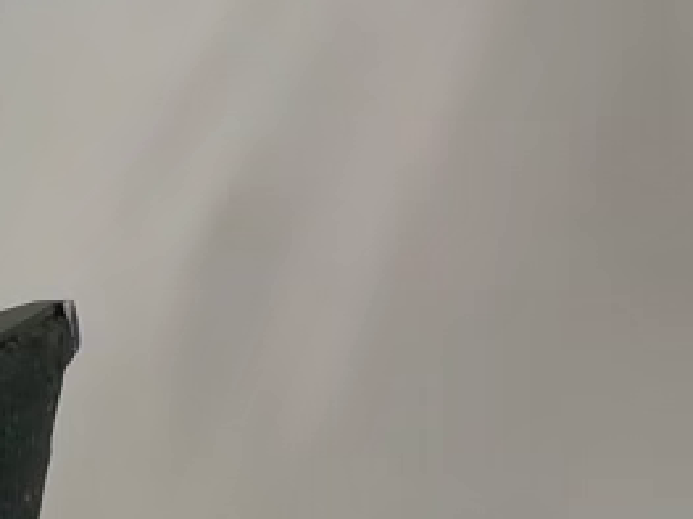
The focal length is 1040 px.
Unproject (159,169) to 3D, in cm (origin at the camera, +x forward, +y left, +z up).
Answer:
(21.4, 3.8, 1.8)

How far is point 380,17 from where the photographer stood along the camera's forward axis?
0.226 m

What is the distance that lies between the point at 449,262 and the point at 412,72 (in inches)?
1.79

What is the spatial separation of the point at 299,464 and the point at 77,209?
0.071 meters

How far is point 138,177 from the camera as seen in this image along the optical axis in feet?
0.700

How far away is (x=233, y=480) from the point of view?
0.180m

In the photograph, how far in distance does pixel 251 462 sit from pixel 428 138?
74 millimetres

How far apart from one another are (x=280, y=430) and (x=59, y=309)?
0.290ft

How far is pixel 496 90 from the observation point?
0.214 metres

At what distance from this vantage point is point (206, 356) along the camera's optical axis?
0.193 meters

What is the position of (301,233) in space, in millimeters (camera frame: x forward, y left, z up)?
(203, 9, 5)

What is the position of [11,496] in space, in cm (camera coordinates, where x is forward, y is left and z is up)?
(8.6, 2.7, -1.9)

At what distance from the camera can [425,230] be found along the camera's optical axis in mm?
201

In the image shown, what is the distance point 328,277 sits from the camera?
0.198 m

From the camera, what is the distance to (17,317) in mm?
93

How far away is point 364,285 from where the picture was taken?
0.197 metres
